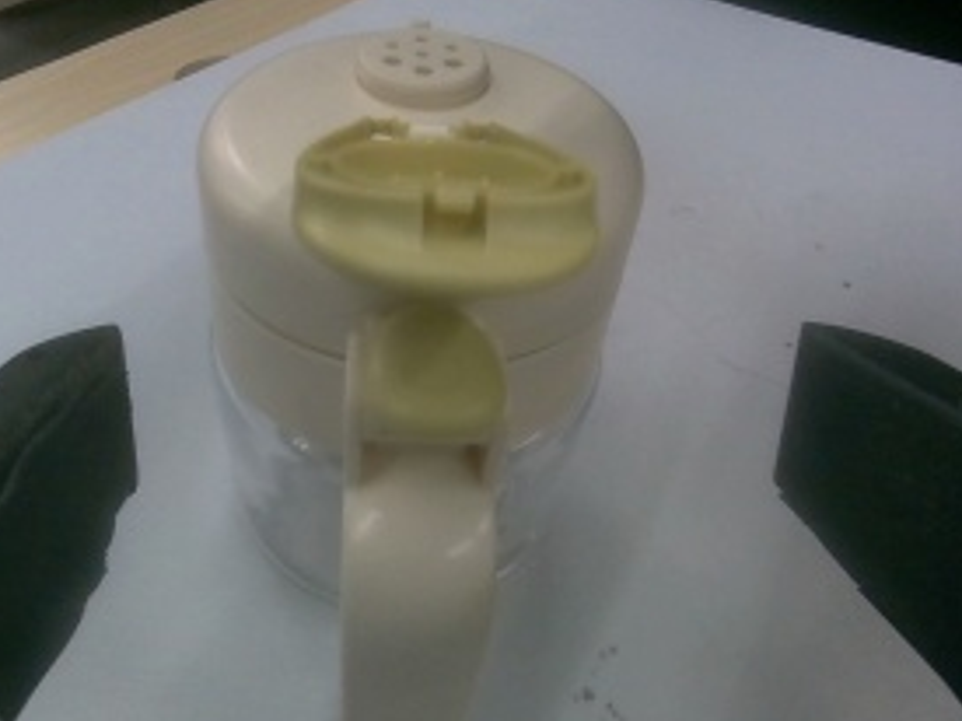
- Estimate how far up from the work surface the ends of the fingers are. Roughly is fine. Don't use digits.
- ten centimetres
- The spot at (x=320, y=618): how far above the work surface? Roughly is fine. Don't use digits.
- zero centimetres
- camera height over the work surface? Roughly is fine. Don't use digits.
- eighteen centimetres
